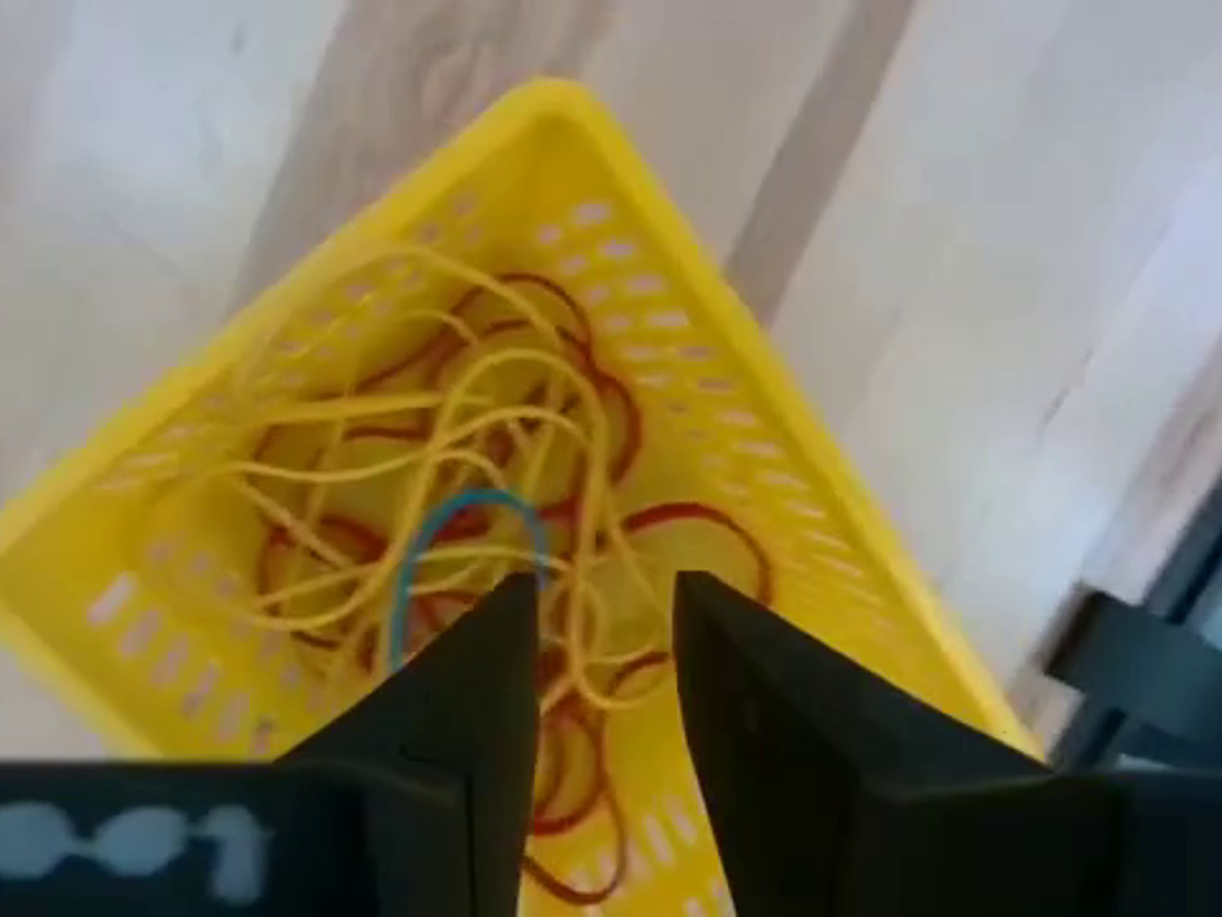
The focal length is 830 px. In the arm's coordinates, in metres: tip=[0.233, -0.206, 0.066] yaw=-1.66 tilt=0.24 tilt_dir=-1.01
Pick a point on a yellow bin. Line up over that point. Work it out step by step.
Yellow bin: pixel (538, 199)
Spot straight below the gripper: (531, 495)
Error right in the picture ≈ -0.001 m
Error up in the picture ≈ 0.057 m
Picture right, in the arm's axes = (cos(yaw), sin(yaw)) = (cos(-1.66), sin(-1.66)) = (-0.089, -0.996)
Picture up, in the arm's axes = (-sin(yaw), cos(yaw)) = (0.996, -0.089)
Move = error right · picture right + error up · picture up = -0.001 · (-0.089, -0.996) + 0.057 · (0.996, -0.089) = (0.057, -0.004) m
New position = tip + move = (0.233, -0.206) + (0.057, -0.004) = (0.290, -0.210) m
Distance to move = √(0.057² + (-0.004)²) = 0.057 m
Lined up already (within 0.02 m)? 0.057 ≥ 0.02, so no
